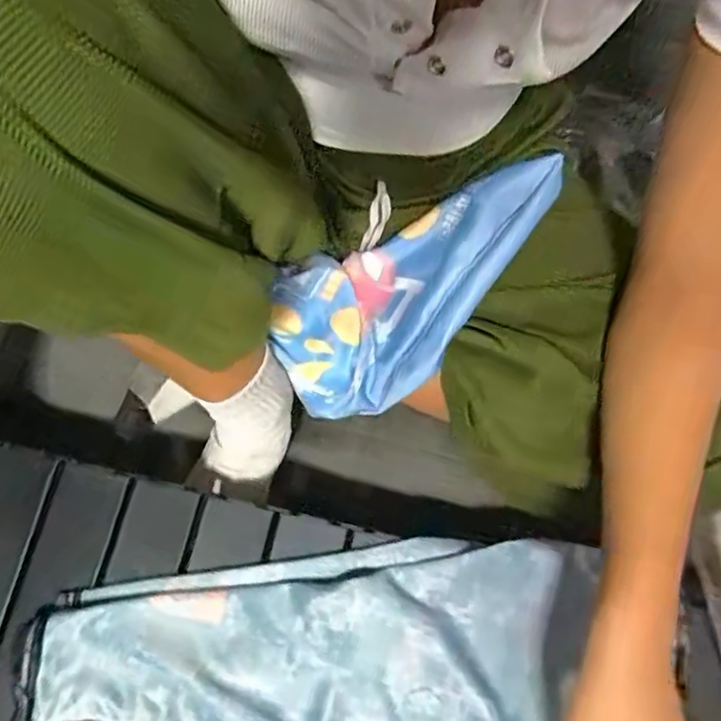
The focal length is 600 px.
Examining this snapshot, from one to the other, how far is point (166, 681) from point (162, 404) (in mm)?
205

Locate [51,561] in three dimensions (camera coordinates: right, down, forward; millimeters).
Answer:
(-238, 155, 459)

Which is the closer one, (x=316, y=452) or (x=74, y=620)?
(x=74, y=620)

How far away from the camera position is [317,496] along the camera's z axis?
0.56 m

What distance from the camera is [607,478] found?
36.0 cm

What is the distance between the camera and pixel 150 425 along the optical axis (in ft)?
1.68

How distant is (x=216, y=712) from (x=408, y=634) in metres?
0.14

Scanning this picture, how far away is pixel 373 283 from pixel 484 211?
0.389 ft

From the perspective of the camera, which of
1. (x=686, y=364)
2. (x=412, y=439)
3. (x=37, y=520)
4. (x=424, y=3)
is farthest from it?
(x=412, y=439)

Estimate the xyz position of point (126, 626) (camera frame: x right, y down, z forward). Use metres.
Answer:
(-0.166, 0.189, 0.423)

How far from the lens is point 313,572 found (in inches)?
17.21

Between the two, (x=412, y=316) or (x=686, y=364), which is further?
(x=412, y=316)

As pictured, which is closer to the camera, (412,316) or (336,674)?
(336,674)

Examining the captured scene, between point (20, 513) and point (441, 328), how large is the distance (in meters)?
0.36

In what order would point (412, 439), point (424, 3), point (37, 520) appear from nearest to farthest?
point (424, 3)
point (37, 520)
point (412, 439)

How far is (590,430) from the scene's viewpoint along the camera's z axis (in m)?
0.41

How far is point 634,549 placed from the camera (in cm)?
33.2

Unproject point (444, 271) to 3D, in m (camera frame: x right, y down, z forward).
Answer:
(0.065, -0.068, 0.460)

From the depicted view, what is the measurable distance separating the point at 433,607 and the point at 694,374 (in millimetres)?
237

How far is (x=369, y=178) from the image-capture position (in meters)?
0.48

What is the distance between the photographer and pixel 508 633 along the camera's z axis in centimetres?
42.7

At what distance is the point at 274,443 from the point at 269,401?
0.04 m

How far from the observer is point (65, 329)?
0.944ft
